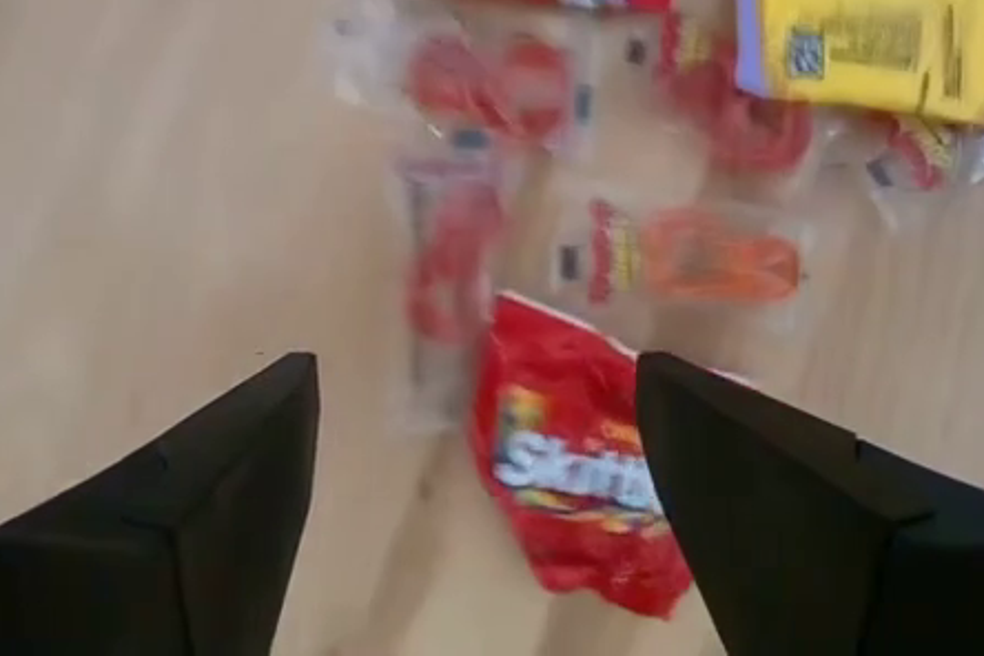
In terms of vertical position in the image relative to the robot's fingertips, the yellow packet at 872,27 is further up.
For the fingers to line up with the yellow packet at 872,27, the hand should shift 11.1 cm right.
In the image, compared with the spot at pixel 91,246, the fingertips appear lower.
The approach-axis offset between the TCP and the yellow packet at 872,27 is 10.2 cm.
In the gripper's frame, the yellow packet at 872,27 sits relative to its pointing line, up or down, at 5.0 cm up.
